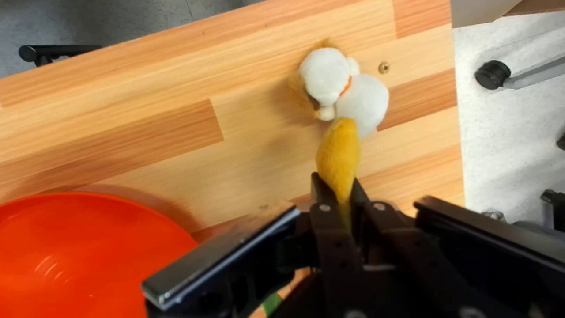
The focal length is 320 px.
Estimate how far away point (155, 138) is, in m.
0.216
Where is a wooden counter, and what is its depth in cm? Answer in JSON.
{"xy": [247, 177], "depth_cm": 23.7}
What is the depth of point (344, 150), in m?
0.160
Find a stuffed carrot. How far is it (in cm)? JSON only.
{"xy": [339, 152], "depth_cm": 16.0}
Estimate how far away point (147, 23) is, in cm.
71.3
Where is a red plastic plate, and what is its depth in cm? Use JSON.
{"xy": [83, 252], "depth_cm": 23.2}
